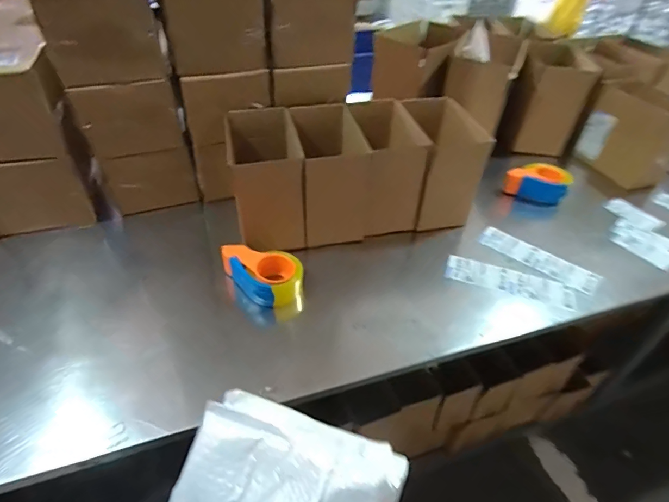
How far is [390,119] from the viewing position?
1.010 meters

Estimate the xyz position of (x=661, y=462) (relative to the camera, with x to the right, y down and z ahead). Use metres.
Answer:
(1.137, 0.733, 1.401)

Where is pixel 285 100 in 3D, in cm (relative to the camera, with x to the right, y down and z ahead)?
(-11.0, -34.2, 97.1)

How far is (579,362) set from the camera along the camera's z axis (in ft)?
3.536

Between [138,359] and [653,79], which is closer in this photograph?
[138,359]

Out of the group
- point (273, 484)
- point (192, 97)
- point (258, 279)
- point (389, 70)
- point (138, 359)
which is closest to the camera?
point (273, 484)

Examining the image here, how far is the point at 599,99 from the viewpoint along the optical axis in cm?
113.4

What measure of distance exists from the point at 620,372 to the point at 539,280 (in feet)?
2.121

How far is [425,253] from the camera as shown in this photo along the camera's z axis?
0.997 meters

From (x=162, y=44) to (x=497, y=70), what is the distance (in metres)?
0.815

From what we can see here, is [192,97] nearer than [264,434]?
No

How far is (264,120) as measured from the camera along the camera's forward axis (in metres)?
0.934

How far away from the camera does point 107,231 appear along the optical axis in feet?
3.108

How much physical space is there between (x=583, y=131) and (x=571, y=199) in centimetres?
19.9

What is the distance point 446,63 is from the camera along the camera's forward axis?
116.9 cm

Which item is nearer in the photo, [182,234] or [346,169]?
[346,169]

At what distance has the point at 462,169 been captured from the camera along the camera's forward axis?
910 millimetres

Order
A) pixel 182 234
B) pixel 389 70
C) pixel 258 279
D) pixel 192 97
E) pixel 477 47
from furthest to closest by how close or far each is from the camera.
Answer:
1. pixel 389 70
2. pixel 477 47
3. pixel 182 234
4. pixel 192 97
5. pixel 258 279

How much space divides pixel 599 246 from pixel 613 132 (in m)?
0.312

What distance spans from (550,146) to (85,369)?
127.6 cm

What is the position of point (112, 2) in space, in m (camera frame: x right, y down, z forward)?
(-0.383, -0.428, 0.749)

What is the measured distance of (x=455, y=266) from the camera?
898 mm

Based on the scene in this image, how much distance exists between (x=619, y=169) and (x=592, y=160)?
2.98 inches
